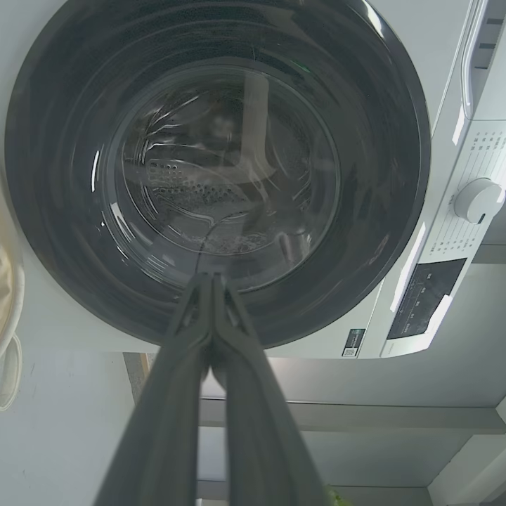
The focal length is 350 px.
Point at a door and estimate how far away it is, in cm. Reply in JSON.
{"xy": [221, 169], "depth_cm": 46.4}
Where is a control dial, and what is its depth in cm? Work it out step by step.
Position in the image: (478, 200)
Edge pixels: (466, 220), (489, 179)
Apparent span = sqrt((489 - 466)**2 + (220 - 179)**2) = 47 px
Actual span ~ 5.4 cm
Distance from the camera = focal length * actual span / apparent span = 350 * 5.4 / 47 = 40.2 cm
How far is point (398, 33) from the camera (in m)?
0.322
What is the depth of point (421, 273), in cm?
48.7
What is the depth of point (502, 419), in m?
1.989
